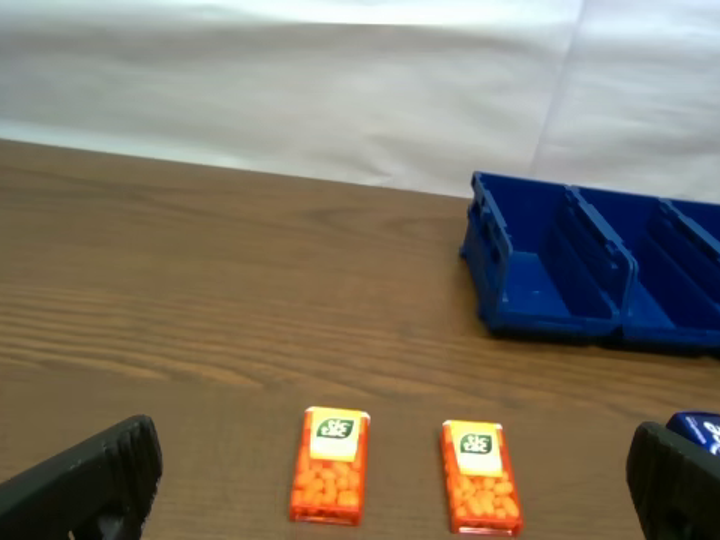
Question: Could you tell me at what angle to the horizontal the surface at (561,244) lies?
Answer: 87 degrees

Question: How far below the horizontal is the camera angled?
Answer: 33 degrees

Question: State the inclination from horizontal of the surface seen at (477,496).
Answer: 6 degrees

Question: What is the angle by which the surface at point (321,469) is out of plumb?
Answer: 83 degrees

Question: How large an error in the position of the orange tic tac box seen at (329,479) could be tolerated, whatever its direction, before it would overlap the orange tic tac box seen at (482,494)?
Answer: 4.2cm

